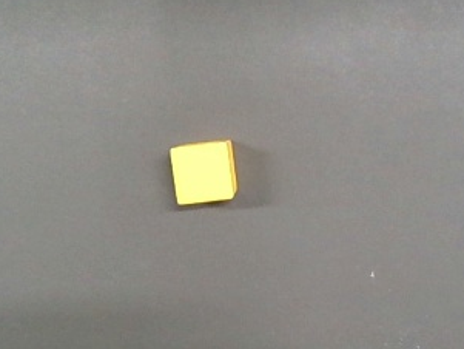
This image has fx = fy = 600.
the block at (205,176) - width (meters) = 0.05
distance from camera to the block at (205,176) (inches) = 20
